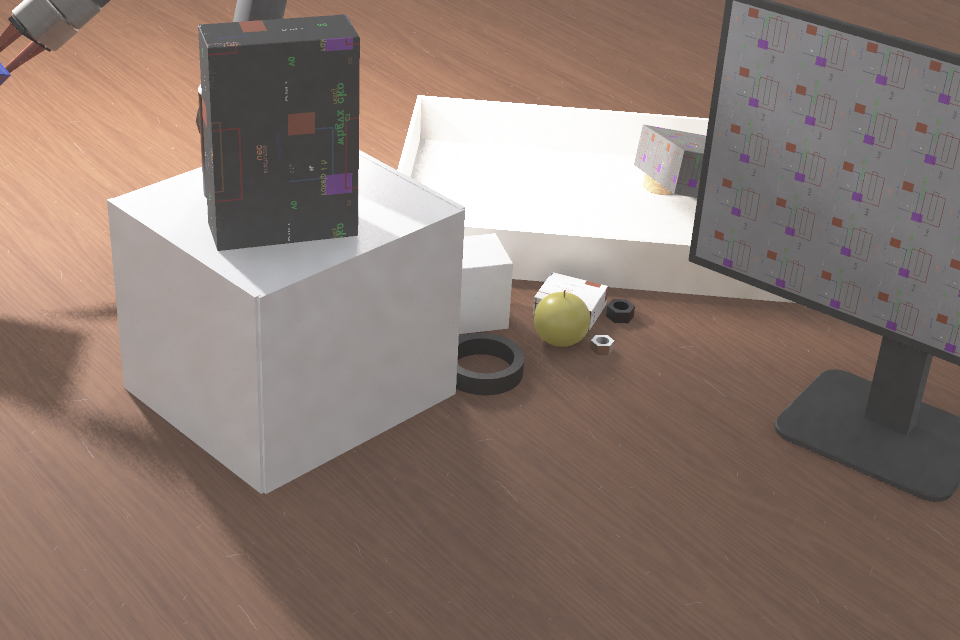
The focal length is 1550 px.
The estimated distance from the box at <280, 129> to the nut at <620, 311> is 0.61 m.
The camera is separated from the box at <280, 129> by 1.57 m.
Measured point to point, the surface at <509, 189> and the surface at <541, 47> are 0.56 m apart.
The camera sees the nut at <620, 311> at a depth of 2.01 m.
